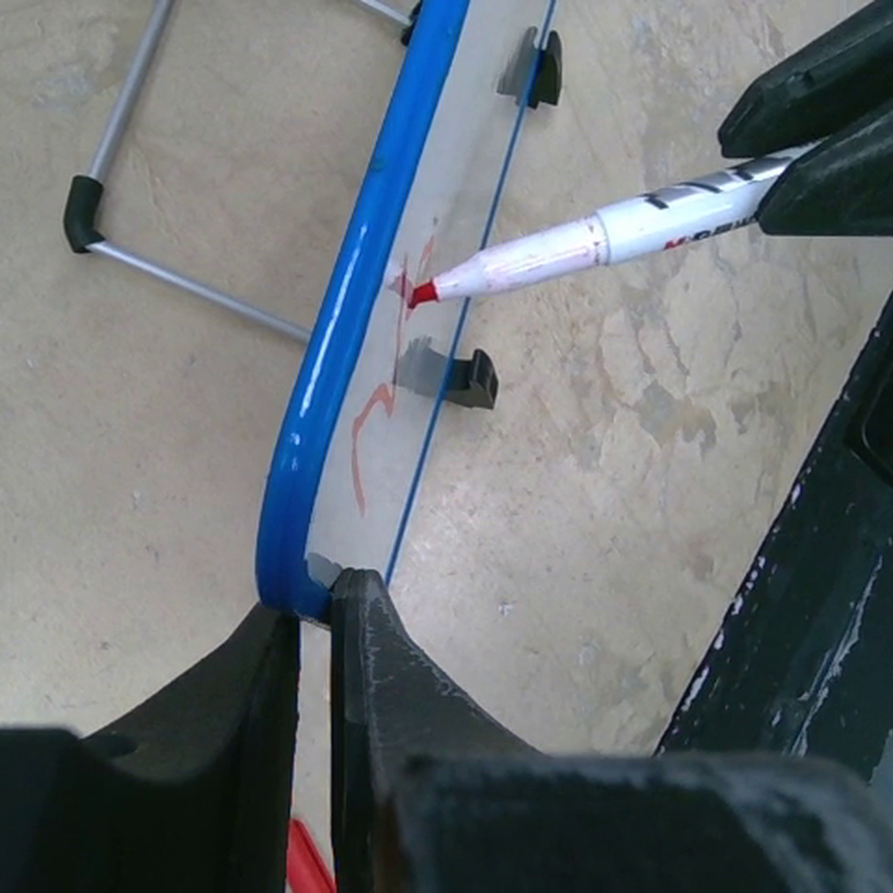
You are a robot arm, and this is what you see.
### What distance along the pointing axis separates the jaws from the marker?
1.3 inches

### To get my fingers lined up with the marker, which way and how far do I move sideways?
2.2 inches right

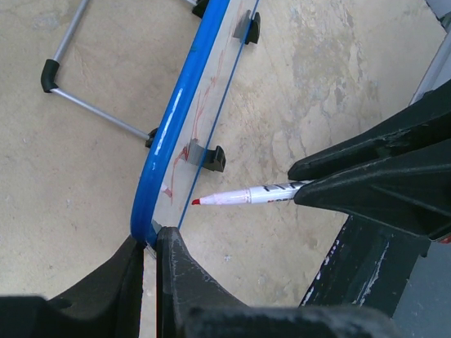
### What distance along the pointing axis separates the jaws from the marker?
1.7 inches

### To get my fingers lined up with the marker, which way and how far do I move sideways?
2.5 inches right

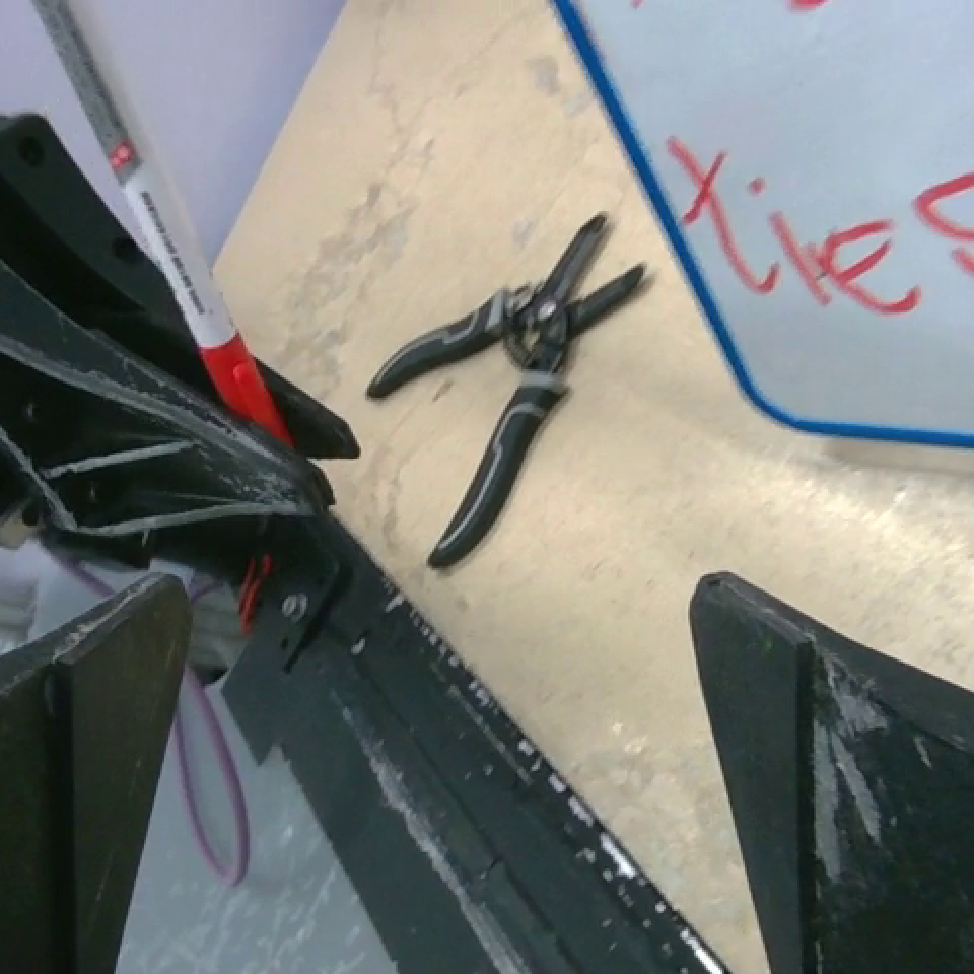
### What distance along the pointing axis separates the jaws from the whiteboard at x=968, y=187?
3.7 inches

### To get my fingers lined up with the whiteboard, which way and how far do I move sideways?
4.4 inches right

